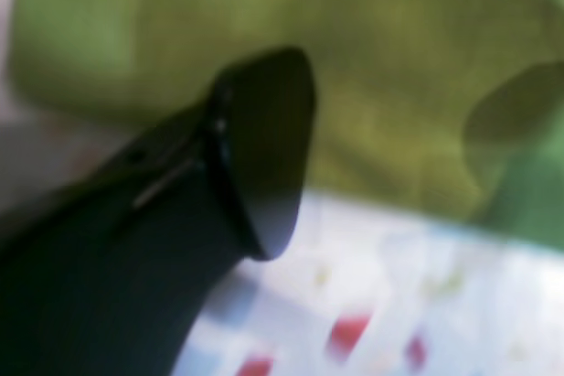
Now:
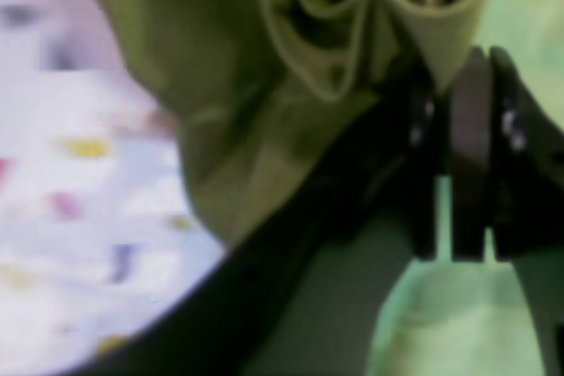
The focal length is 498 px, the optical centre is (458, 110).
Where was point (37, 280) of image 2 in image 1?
out of view
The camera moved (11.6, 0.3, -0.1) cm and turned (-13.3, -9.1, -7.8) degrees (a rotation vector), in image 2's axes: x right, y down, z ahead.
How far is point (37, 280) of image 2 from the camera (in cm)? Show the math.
In image 1: out of view, so can't triangulate
Depth ~ 13.8 cm
